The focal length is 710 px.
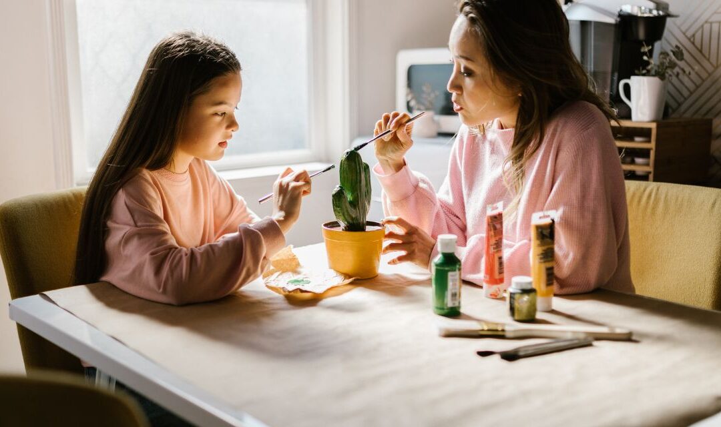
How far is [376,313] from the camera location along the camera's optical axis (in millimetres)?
1127

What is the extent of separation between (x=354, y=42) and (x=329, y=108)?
0.30 metres

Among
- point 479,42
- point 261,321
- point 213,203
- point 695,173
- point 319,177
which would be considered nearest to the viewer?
point 261,321

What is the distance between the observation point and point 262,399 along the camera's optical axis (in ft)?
2.65

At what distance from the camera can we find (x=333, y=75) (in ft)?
9.66

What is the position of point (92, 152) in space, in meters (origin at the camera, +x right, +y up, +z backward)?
(-0.89, 0.20, -2.38)

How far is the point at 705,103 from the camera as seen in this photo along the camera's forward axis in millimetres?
2428

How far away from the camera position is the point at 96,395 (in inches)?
20.9

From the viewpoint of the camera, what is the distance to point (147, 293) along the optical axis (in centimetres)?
119

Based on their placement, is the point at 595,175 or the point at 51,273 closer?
the point at 595,175

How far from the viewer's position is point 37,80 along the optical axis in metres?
2.04

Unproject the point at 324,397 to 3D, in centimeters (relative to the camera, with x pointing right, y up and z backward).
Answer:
(-4, -21, -81)

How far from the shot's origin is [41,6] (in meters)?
2.02

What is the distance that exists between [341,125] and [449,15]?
70cm

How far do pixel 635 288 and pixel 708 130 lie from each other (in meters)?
1.06

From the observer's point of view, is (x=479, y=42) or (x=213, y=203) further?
(x=213, y=203)

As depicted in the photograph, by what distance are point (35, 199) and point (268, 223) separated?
1.78 feet

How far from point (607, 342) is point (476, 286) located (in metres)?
0.31

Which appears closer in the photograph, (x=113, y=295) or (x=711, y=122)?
(x=113, y=295)

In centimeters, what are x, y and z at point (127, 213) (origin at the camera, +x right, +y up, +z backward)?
(-41, 0, -126)

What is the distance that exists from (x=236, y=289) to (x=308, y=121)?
1.85m

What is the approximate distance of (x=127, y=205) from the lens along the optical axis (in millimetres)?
1263

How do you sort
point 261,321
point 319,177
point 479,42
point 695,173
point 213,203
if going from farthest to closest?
point 319,177 → point 695,173 → point 213,203 → point 479,42 → point 261,321
